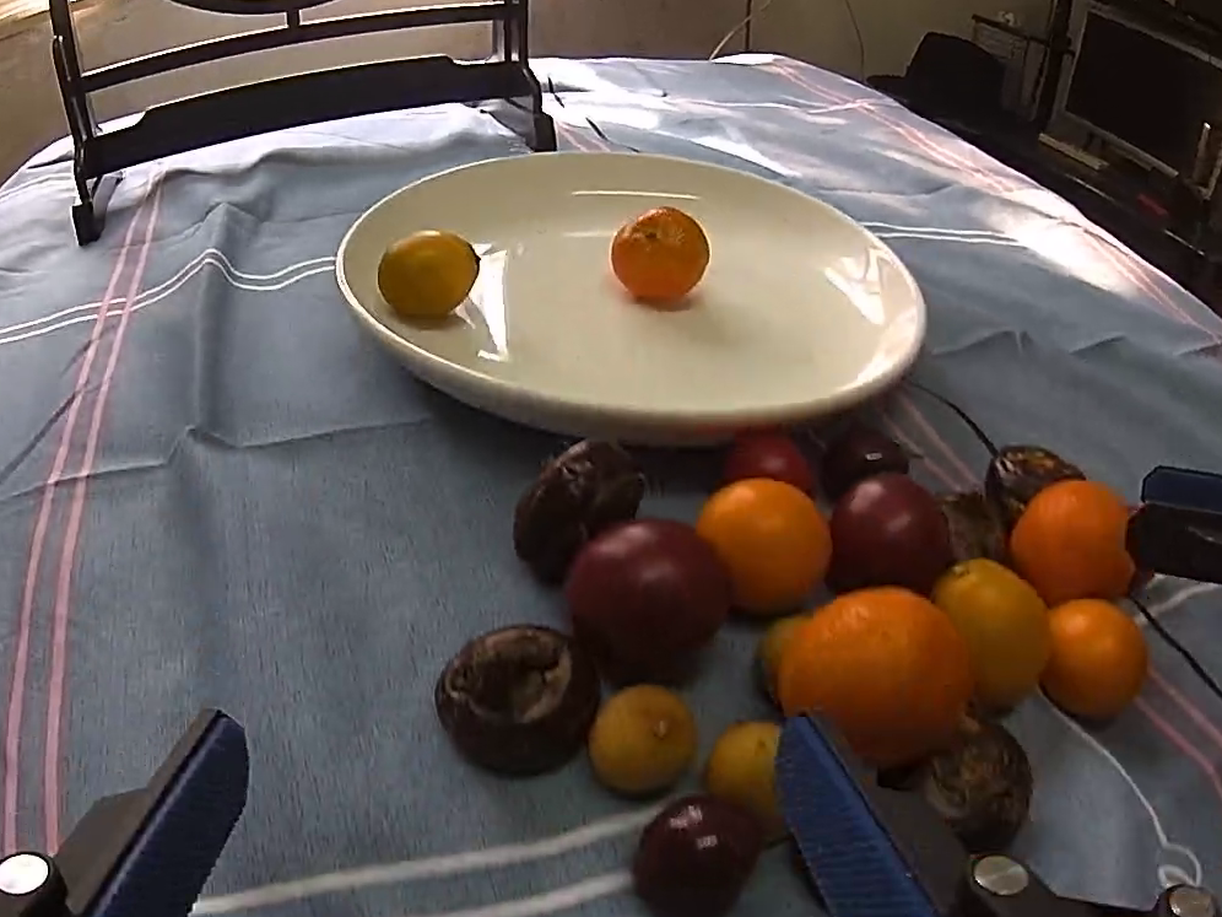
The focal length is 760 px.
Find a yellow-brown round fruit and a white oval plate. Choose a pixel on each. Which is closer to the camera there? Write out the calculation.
Yellow-brown round fruit: pixel (638, 743), depth ≈ 16.0 cm
White oval plate: pixel (809, 316), depth ≈ 31.7 cm
Comparison: 16.0 < 31.7
Answer: yellow-brown round fruit
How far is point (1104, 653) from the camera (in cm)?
15.9
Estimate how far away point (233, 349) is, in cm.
30.8
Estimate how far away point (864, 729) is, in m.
0.140
